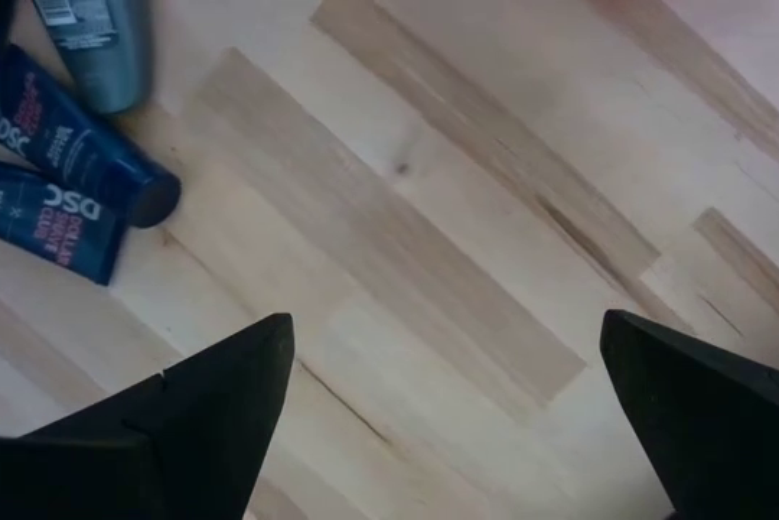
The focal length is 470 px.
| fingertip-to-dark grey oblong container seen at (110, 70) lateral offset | 0.137 m left. |
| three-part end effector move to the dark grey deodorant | 0.137 m left, 0.077 m up, 0.110 m forward. |
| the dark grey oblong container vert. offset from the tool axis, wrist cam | 0.062 m up. |
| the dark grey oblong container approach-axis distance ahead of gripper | 0.112 m. |
